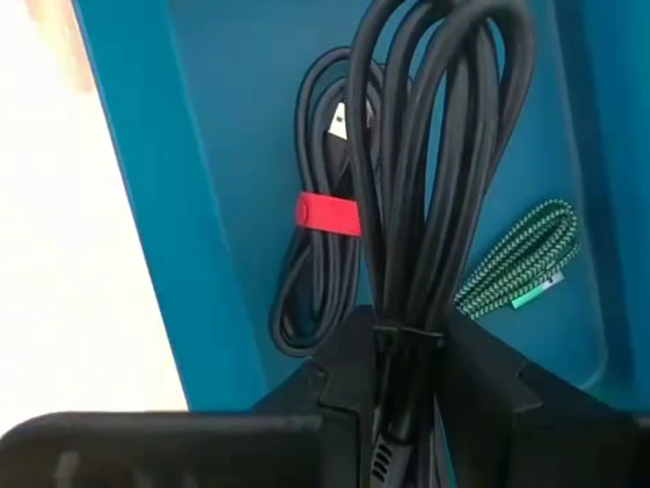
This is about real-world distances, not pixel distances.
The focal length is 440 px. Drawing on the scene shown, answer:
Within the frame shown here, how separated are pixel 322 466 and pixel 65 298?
20.2cm

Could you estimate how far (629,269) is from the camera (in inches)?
7.16

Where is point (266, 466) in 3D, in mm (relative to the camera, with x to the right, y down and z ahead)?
(-5, 19, 37)

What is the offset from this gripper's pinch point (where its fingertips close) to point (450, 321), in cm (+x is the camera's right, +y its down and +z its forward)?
(0.7, -0.2, -1.6)

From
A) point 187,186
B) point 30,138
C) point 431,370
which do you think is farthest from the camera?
point 30,138

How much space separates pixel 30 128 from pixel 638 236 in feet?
0.856

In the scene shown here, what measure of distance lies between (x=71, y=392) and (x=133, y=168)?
0.126 meters

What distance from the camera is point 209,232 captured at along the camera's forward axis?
0.188 m

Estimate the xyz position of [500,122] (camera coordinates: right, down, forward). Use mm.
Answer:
(34, -23, 82)

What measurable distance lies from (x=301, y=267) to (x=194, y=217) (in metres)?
0.047

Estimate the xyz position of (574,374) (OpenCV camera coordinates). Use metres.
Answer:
(0.124, 0.065, 0.206)

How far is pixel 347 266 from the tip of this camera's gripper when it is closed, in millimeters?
69

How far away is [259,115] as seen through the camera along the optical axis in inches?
7.67

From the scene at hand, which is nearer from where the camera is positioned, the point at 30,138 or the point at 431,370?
the point at 431,370

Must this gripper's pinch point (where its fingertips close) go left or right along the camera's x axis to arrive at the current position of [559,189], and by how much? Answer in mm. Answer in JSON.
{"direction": "right", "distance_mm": 91}

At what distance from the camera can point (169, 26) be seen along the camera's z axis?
19.0cm

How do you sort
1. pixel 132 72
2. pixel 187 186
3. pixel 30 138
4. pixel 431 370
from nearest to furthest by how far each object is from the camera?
pixel 431 370 → pixel 132 72 → pixel 187 186 → pixel 30 138

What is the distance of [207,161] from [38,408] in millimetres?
135

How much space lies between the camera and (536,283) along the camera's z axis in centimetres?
18.9

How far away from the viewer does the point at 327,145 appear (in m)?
0.173

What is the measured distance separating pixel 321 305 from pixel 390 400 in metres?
0.091

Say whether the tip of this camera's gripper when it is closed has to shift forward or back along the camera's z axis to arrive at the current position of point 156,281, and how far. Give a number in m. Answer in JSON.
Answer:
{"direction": "forward", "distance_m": 0.031}

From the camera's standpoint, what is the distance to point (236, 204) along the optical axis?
0.198 m

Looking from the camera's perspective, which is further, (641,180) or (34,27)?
(34,27)

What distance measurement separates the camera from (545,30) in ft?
0.622

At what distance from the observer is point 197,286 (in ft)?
0.542

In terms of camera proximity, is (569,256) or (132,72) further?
(569,256)
